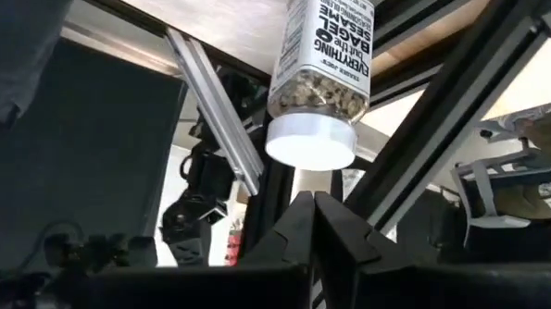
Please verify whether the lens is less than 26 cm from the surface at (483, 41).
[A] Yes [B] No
[A] Yes
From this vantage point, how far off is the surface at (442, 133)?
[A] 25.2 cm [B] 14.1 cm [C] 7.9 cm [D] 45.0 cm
[B] 14.1 cm
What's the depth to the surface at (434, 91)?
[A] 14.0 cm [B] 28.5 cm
[A] 14.0 cm
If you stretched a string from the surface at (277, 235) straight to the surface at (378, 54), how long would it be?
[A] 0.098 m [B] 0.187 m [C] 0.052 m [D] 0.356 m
[B] 0.187 m
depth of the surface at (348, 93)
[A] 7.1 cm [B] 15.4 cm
[B] 15.4 cm
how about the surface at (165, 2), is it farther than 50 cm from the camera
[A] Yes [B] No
[B] No
